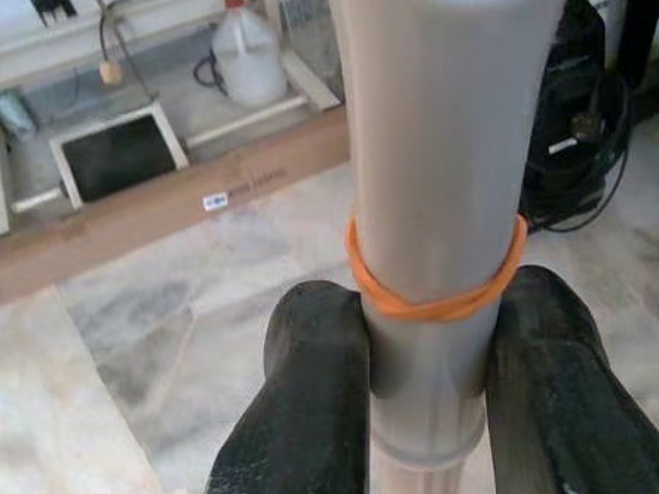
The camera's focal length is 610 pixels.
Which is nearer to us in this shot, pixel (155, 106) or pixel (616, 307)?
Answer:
Pixel (616, 307).
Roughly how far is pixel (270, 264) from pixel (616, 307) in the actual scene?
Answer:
Approximately 625mm.
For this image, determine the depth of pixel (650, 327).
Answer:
Approximately 929mm.
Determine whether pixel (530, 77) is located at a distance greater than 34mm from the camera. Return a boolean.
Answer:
True
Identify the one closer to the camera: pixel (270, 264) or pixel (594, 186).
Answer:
Pixel (594, 186).
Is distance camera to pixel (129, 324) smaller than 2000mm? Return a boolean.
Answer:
True
